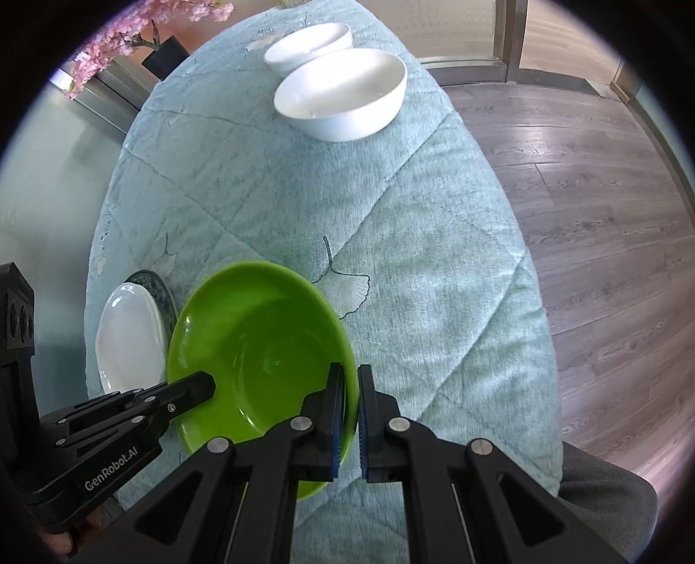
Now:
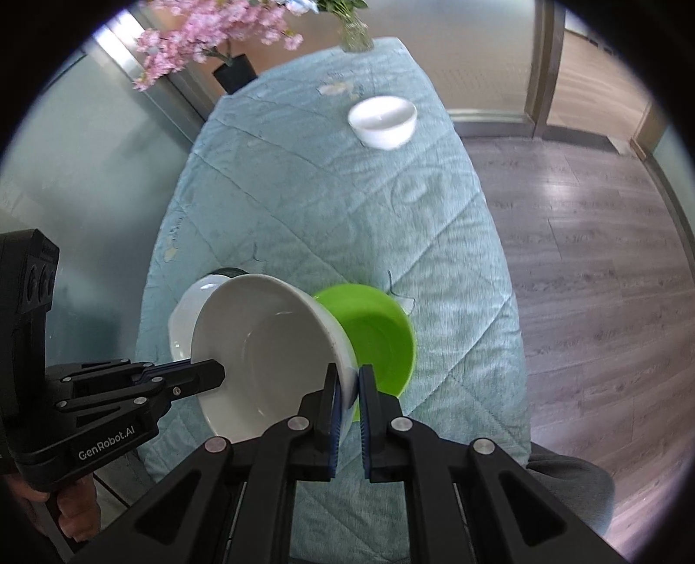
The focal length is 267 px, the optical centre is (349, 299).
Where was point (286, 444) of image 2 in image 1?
on the gripper
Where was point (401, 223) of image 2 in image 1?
[340, 166]
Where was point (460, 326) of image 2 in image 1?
[450, 314]
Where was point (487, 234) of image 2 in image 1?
[473, 164]
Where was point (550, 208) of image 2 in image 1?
[535, 152]
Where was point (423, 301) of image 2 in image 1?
[383, 278]
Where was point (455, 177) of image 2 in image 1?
[415, 98]
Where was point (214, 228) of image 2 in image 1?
[134, 225]
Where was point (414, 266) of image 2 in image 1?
[363, 223]
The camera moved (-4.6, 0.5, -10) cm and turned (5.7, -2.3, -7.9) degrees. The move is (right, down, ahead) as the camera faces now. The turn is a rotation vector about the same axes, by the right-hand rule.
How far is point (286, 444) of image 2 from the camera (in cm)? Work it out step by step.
Same point in image 1: it moves with the camera, so can't triangulate
Estimated depth ≈ 6.4 cm
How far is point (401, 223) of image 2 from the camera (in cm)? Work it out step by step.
Same point in image 1: (340, 166)
Lens distortion: too large to triangulate
Estimated depth ≈ 29.6 cm
